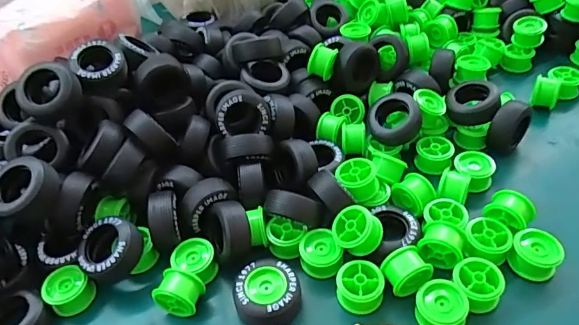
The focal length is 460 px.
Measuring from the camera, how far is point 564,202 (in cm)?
39.7

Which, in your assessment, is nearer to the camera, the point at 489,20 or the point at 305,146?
the point at 305,146

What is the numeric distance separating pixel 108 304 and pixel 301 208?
0.569 ft

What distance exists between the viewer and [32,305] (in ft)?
1.109

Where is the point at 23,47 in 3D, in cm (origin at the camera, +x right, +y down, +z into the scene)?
(-32.3, -14.0, 55.2)

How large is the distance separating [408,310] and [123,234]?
222 mm

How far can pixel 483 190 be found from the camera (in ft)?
1.341

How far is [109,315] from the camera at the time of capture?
35.6 centimetres

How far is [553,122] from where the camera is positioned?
47.7cm

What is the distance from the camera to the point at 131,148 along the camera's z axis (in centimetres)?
38.0

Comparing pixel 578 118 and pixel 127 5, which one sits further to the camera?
pixel 127 5

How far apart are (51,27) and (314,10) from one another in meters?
0.326

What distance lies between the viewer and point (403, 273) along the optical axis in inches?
13.05

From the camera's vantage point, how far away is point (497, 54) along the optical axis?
512mm

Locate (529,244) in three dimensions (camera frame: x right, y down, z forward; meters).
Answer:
(0.181, 0.062, 0.343)

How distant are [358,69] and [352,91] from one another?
0.079 ft

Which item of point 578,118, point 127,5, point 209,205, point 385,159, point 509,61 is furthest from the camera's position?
point 127,5

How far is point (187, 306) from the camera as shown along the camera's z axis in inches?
12.89

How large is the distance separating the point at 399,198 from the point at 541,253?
4.44 inches

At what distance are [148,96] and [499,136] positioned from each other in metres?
0.326

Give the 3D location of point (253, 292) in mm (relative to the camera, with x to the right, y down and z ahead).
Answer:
(-26, 95, 332)

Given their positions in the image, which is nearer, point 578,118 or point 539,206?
point 539,206

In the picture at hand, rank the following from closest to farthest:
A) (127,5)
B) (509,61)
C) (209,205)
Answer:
1. (209,205)
2. (509,61)
3. (127,5)
